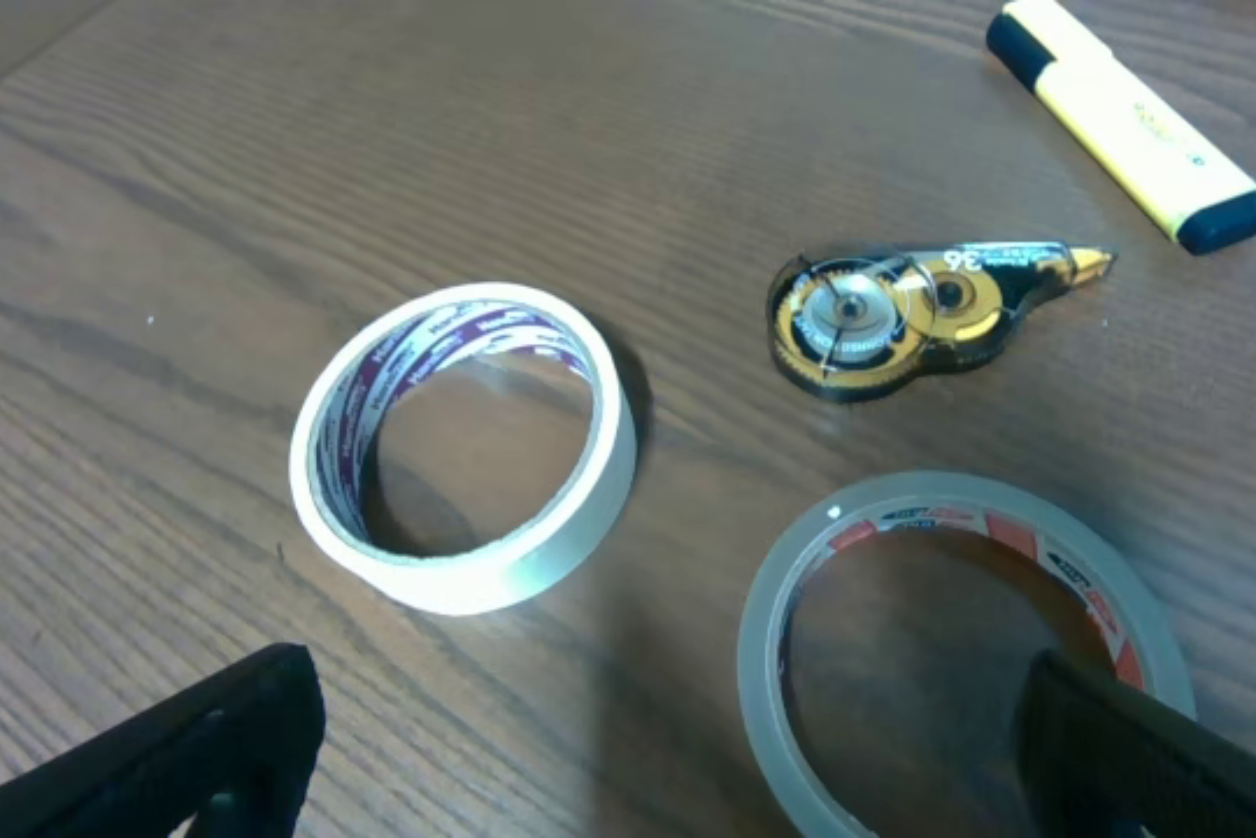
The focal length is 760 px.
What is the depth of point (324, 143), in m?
0.31
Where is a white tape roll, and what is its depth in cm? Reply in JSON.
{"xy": [466, 450], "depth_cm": 22.2}
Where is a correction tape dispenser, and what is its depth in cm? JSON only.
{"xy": [912, 315], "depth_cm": 20.9}
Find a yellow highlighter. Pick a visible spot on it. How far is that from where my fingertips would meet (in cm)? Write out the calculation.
Where the fingertips would meet: pixel (654, 687), depth ≈ 9.5 cm
Yellow highlighter: pixel (1122, 122), depth ≈ 23.3 cm
Ahead = object depth - fingertip depth = 23.3 - 9.5 = 13.8 cm
Right of the fingertips ≈ 14.4 cm
Down from the fingertips ≈ -12.6 cm
Distance = √(ahead² + right² + down²) = √(13.8² + 14.4² + (-12.6)²) = 23.6 cm
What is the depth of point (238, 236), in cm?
28.5
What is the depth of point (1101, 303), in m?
0.21
